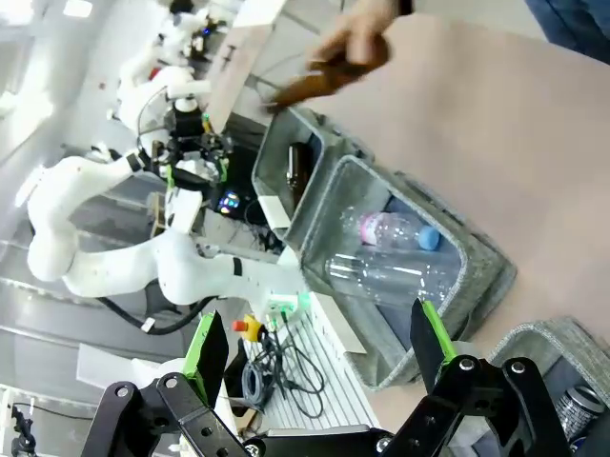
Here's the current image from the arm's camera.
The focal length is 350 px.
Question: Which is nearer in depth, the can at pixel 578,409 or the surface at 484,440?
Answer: The can at pixel 578,409

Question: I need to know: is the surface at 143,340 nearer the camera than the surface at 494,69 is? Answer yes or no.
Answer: No

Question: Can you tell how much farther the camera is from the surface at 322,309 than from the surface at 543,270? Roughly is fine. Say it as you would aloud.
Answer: Twenty centimetres

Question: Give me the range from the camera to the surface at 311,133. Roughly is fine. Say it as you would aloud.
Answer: Eighty-one centimetres

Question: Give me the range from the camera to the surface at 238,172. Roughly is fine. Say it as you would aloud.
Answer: One hundred eighty-four centimetres

